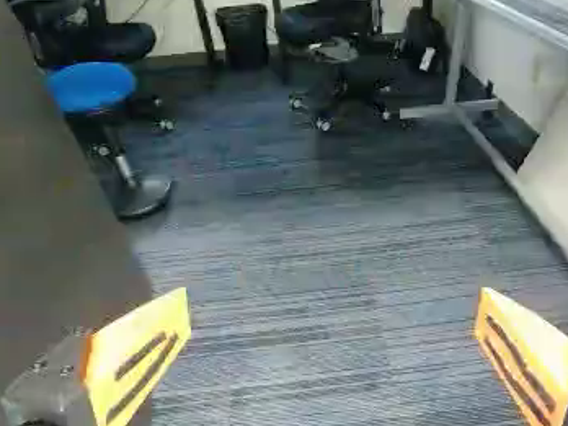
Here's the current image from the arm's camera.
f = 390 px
Is the black bin more than 20 centimetres wide, edge to edge? -> Yes
The blue stool located at (92, 93) from the black bin located at (240, 23), distance? In centimetres, please. Just the number. -> 175
Quick one: depth of the blue stool? In centimetres, please. Just the number. -> 131
Depth estimate for the black bin, please. In centimetres, please. Just the number. -> 277
